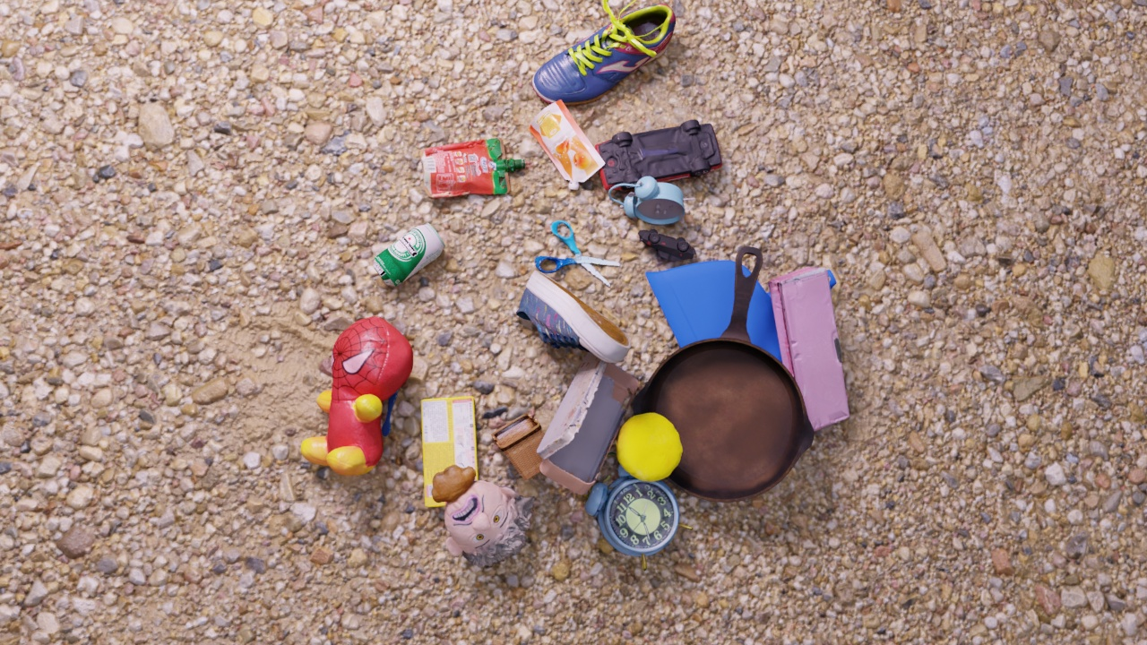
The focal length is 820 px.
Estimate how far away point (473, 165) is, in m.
1.207
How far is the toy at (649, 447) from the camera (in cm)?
112.9
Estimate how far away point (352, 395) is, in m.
1.072
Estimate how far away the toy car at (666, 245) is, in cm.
123.5
